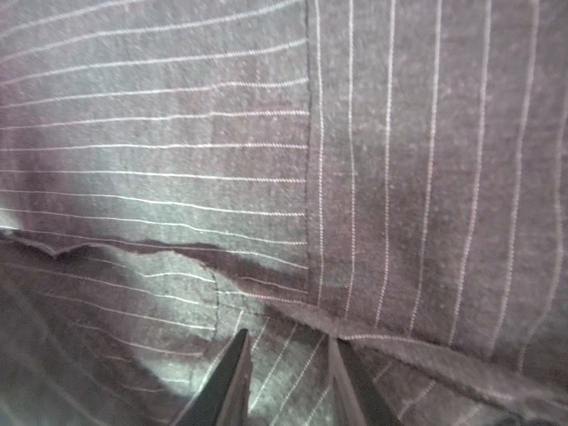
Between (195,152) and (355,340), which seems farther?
(195,152)

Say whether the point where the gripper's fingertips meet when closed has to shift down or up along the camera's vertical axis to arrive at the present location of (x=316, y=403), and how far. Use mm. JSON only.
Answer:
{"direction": "down", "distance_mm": 17}

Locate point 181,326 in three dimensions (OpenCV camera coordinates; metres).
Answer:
(-0.047, 0.048, 0.112)

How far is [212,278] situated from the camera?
106 millimetres

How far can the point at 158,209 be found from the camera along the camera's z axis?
4.60 inches

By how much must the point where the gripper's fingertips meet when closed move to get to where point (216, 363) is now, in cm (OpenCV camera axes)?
(-3.0, 1.1, 0.7)

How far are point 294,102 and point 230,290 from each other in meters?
0.08

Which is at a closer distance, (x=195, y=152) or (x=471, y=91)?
(x=471, y=91)

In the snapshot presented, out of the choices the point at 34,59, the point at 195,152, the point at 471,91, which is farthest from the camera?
the point at 34,59

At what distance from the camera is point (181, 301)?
11.4cm

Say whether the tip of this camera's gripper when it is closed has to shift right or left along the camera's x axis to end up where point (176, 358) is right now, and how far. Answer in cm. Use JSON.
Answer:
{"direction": "left", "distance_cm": 4.9}

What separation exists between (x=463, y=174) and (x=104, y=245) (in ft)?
0.53

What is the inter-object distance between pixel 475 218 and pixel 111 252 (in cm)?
15.6

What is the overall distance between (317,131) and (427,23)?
4.4cm

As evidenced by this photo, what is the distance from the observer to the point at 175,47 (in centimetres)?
10.3

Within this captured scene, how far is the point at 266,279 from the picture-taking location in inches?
4.05

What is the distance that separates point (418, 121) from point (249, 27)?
7.1cm

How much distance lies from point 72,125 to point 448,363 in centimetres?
19.2

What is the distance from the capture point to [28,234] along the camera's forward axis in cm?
15.4

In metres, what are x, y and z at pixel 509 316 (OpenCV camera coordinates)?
(0.068, 0.029, 0.070)

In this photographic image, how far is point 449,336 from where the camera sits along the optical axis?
3.00 inches

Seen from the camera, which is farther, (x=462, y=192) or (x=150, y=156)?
(x=150, y=156)

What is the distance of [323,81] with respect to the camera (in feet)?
0.28

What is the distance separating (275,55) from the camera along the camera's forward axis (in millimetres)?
89

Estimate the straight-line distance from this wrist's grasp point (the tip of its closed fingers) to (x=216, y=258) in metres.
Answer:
0.05

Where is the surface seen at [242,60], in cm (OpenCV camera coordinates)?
(-1.6, -5.7, 9.4)

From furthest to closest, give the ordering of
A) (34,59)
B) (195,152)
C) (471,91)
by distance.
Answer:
(34,59)
(195,152)
(471,91)
